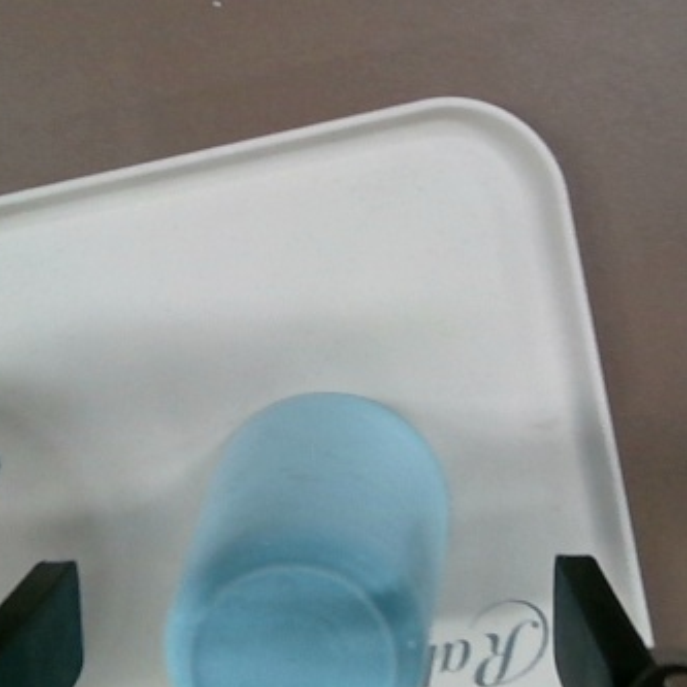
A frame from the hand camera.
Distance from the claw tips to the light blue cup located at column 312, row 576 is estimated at 0.014 metres.
